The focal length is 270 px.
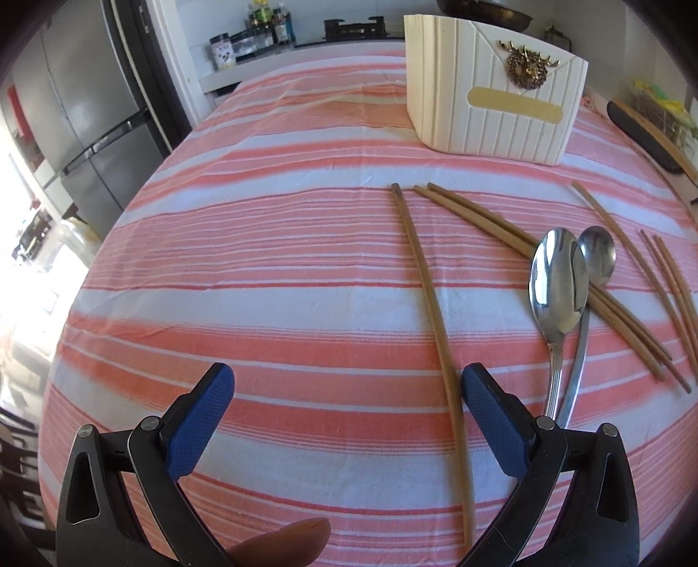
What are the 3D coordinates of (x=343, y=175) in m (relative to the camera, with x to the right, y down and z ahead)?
(-0.003, -0.086, 0.192)

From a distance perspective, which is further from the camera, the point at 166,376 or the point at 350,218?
the point at 350,218

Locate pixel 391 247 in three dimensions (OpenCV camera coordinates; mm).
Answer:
(25, -23, 150)

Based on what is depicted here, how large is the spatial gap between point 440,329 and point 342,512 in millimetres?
94

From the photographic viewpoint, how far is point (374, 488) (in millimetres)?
86

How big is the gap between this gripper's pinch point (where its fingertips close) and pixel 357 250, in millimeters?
61

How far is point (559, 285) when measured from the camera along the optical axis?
109 mm

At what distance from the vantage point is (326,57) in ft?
1.397

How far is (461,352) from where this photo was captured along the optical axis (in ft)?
0.374

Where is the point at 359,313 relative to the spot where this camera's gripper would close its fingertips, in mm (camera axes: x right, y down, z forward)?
(7, -23, 0)

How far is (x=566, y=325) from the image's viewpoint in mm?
106

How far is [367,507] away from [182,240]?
20.9 cm

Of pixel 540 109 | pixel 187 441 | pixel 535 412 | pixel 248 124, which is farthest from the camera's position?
pixel 248 124

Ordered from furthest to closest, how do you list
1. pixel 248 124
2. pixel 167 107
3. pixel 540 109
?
pixel 167 107 → pixel 248 124 → pixel 540 109

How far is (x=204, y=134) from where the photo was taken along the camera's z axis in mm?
309

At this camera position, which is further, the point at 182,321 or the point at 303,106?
the point at 303,106

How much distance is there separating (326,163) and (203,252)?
0.119 metres

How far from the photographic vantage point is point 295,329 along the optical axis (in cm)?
13.0

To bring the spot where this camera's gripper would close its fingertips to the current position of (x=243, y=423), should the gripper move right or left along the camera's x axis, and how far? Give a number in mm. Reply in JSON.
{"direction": "left", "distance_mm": 47}

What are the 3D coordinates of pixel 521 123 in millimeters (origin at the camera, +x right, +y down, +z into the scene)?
(148, -140, 161)

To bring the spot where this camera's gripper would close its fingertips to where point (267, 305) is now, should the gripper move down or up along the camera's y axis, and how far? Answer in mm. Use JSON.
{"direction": "up", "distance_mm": 26}

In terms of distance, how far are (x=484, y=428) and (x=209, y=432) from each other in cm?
10.2

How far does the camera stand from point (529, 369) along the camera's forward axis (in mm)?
104

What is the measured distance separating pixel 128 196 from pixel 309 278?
1093 mm

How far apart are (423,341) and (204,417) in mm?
98

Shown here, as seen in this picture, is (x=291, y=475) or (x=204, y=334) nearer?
(x=291, y=475)

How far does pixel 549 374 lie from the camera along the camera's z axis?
0.100m
